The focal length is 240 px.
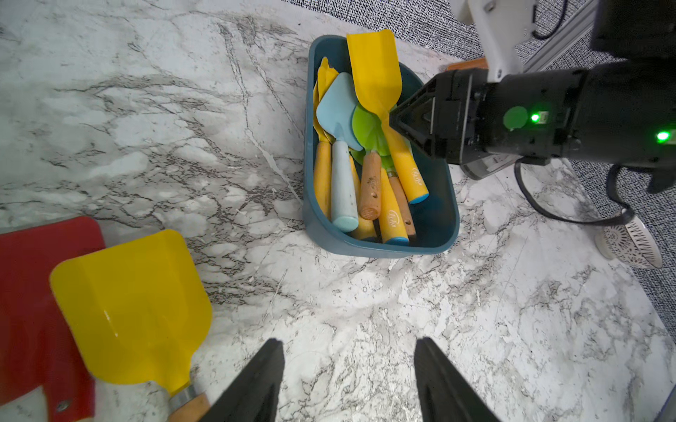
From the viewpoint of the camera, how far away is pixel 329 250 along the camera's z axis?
0.23m

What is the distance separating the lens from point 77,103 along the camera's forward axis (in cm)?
19.4

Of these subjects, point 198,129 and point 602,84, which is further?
point 198,129

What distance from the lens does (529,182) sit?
461 mm

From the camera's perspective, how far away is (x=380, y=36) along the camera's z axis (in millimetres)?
267

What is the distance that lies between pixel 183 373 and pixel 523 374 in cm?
35.6

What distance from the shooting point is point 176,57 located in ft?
0.81

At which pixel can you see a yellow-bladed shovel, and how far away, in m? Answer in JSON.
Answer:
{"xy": [135, 307], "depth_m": 0.155}

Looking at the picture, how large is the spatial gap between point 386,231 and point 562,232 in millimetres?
431

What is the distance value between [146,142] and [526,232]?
0.52 metres

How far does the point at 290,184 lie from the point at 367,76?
0.14 metres

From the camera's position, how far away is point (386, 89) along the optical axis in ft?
0.89

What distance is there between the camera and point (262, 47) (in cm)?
30.1

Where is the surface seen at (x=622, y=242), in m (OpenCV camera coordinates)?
(0.499, 0.046, 0.425)

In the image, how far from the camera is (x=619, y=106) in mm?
125

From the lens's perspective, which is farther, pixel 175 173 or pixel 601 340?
pixel 601 340

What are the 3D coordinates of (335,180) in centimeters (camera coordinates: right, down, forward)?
(-0.9, -3.0, 22.3)

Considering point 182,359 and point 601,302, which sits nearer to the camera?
point 182,359
